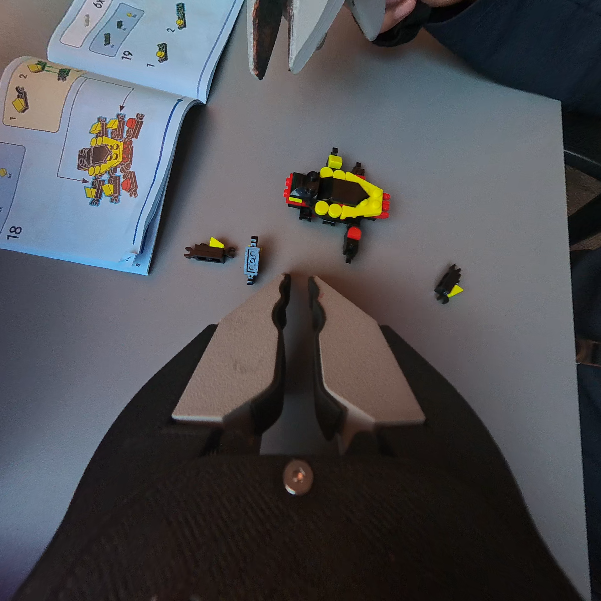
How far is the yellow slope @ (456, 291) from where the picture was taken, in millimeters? The depth is 160 mm.
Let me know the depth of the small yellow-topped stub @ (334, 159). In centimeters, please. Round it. It's 16 cm away.
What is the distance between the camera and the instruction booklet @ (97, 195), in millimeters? 142 mm from the camera.
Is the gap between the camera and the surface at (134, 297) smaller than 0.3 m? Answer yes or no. Yes.
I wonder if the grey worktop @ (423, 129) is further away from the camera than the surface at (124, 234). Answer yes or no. Yes.
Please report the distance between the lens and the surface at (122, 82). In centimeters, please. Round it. Its depth is about 16 cm.
